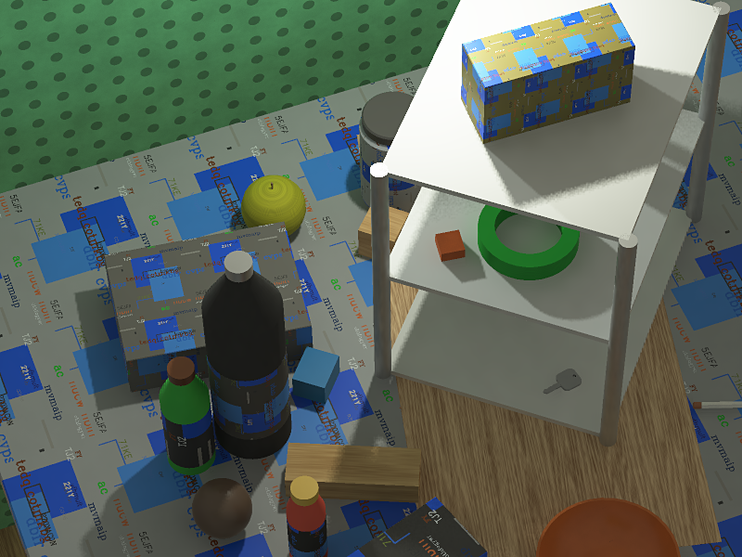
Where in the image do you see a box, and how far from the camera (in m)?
(176, 291), 3.062 m

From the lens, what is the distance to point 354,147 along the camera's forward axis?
128.74 inches

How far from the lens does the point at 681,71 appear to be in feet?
9.339

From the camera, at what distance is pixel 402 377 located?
305.9cm

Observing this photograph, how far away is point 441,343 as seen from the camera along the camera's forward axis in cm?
308.0

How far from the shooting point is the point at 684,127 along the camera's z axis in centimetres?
303.5

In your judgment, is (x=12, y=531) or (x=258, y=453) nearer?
(x=258, y=453)

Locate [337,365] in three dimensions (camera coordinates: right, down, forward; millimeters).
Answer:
(-39, 100, 3045)

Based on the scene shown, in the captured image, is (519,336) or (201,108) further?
(201,108)

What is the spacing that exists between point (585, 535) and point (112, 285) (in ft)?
2.037

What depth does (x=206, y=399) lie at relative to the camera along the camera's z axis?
2898 millimetres

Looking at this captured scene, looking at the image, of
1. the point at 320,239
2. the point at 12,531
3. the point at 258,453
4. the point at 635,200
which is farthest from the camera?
the point at 12,531

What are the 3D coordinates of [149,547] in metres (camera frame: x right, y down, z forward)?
(-0.245, 0.297, 2.929)

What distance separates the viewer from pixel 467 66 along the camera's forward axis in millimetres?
2758

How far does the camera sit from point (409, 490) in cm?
293.9

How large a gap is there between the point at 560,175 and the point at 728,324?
17.10 inches

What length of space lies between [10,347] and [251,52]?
513 millimetres

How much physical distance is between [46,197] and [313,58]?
40.0 centimetres
